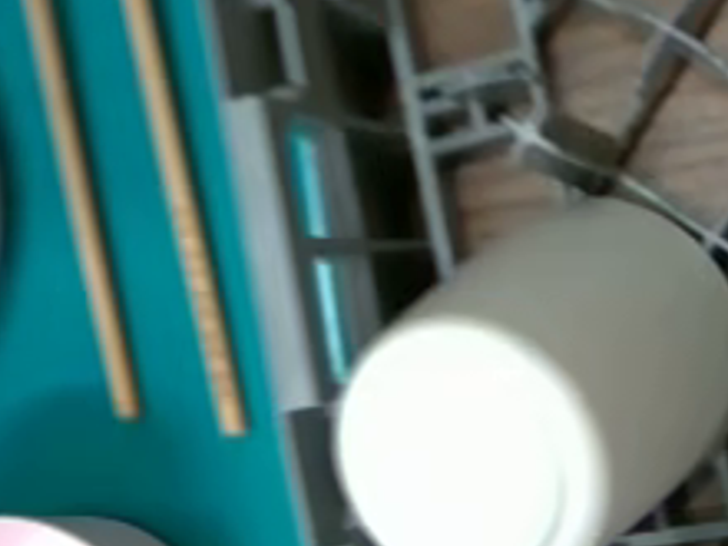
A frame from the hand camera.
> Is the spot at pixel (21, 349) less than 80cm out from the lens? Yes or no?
yes
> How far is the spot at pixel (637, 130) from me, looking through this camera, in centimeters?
28.9cm from the camera.
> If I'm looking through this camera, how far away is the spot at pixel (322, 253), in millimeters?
234mm.
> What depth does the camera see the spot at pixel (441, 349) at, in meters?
Looks like 0.199m.
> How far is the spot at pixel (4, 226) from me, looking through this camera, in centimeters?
I'd estimate 37.0cm.
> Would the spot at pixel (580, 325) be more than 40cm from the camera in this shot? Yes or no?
no
